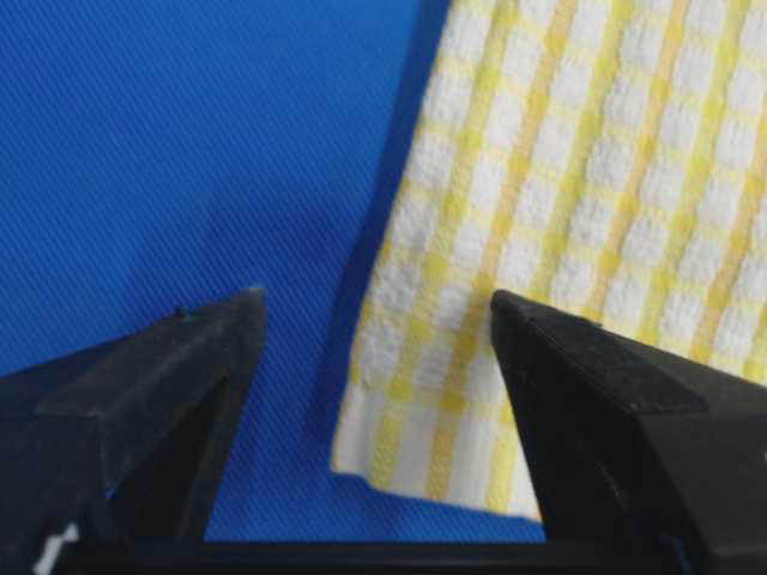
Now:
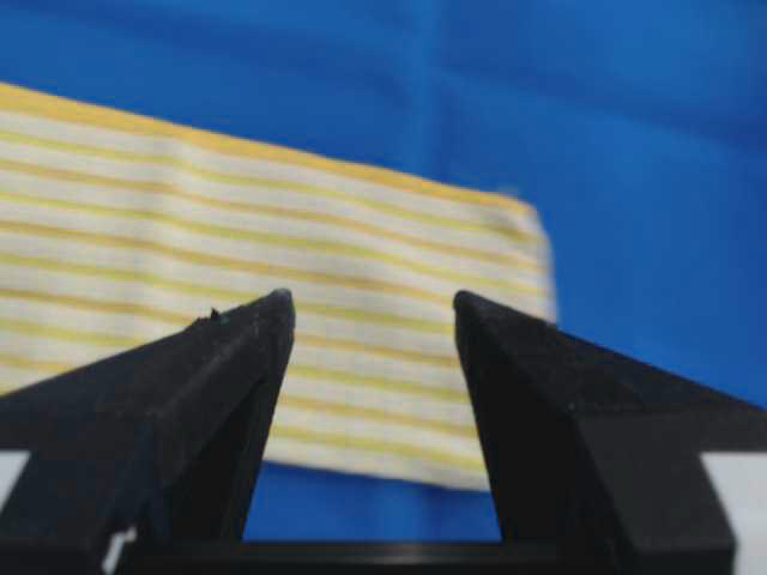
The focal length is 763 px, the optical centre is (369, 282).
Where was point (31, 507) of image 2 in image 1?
on the gripper
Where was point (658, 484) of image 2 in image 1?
on the gripper
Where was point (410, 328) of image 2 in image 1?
out of view
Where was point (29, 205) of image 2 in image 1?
out of view
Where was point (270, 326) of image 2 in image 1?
on the gripper
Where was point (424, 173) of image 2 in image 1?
out of view
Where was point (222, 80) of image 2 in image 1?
out of view
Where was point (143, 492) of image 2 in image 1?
on the gripper
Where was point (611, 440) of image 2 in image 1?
on the gripper
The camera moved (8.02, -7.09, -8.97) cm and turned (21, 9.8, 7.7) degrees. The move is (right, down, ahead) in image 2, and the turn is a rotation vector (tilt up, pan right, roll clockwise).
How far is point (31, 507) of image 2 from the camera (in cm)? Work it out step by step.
Match in image 1: it moves with the camera, so can't triangulate
Depth ≈ 8.8 cm
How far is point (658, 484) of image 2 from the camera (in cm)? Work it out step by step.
Match in image 1: it moves with the camera, so can't triangulate
Depth ≈ 8.5 cm
